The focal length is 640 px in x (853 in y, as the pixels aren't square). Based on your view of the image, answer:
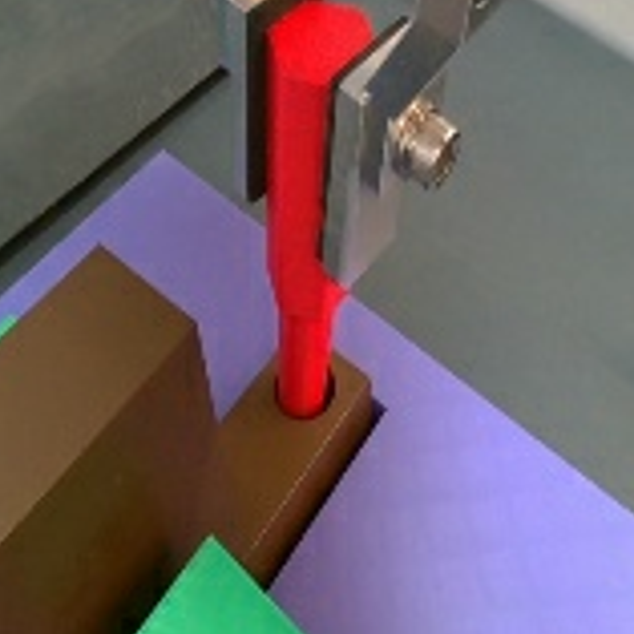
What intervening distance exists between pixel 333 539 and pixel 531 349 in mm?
147

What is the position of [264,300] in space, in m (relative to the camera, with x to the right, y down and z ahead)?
(-0.019, -0.004, 0.230)

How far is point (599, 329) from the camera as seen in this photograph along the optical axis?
302 millimetres

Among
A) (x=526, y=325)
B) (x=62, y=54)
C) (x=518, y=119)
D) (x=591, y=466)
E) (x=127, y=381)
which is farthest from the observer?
(x=518, y=119)

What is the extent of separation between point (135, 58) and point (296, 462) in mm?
240

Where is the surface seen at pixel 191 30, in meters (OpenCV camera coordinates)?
(-0.075, -0.129, 0.376)

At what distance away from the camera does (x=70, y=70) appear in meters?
0.33

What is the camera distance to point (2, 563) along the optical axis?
0.310 ft

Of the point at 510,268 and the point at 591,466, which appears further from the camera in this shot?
the point at 510,268

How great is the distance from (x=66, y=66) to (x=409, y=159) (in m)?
0.27

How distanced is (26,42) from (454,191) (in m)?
0.23

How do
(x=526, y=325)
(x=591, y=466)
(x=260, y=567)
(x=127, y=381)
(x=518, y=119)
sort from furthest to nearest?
(x=518, y=119)
(x=526, y=325)
(x=591, y=466)
(x=260, y=567)
(x=127, y=381)

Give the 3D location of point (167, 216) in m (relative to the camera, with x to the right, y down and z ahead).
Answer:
(-0.060, -0.030, 0.251)

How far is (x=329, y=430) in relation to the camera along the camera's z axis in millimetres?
191

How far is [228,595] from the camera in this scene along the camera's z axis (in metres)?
0.12

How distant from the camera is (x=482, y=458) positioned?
0.20m

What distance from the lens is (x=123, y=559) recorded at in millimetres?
122

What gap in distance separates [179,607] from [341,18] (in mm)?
94

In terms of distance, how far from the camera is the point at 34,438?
4.04 inches

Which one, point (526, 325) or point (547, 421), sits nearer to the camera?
point (547, 421)

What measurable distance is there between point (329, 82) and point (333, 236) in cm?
2.5

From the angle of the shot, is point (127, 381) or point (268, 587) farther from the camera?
point (268, 587)

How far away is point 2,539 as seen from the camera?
0.305 ft
